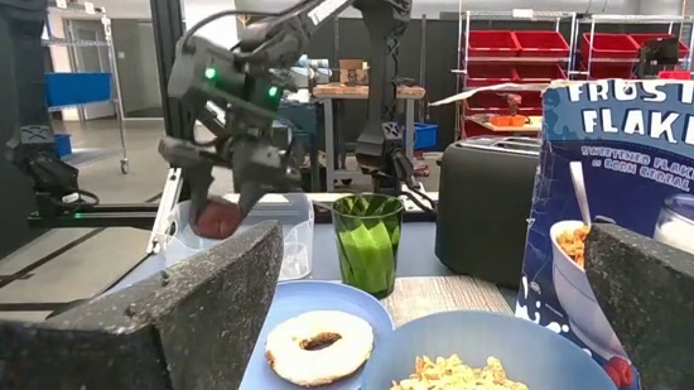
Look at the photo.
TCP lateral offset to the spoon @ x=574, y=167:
Right by 139 mm.
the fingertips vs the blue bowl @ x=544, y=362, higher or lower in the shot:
Higher.
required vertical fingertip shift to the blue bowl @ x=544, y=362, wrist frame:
Down by 209 mm.
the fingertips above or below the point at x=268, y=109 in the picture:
Below.
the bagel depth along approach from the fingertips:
162 mm.
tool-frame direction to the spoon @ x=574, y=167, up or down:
Down.
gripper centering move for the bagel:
Left by 77 mm; down by 220 mm.
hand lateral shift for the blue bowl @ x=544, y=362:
Right by 114 mm.
